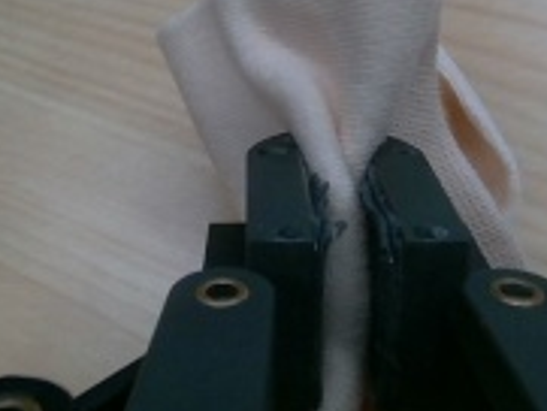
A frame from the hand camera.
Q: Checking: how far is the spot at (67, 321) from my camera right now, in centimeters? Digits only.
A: 14.1
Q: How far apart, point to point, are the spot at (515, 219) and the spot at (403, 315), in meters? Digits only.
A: 0.079
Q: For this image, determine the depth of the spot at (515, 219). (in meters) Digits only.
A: 0.143
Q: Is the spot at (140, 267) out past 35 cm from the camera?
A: nope
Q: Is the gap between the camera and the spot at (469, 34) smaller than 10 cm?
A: nope
